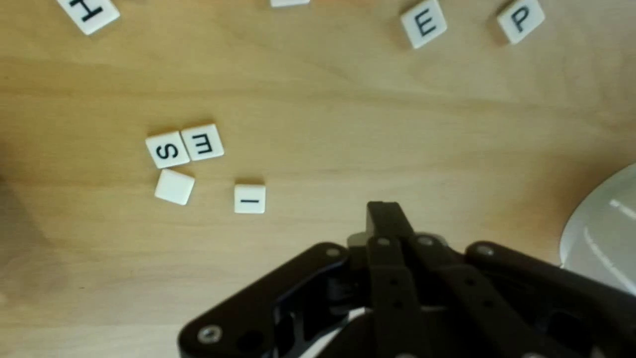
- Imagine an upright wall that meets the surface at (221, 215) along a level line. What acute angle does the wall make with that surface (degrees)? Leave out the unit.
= 90
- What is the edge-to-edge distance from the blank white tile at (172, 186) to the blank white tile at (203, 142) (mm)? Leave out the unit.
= 12
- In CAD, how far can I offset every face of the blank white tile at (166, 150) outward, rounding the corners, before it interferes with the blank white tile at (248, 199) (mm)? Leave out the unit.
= 31
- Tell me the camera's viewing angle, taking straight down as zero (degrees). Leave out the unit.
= 31
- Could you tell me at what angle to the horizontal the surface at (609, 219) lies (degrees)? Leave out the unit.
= 62
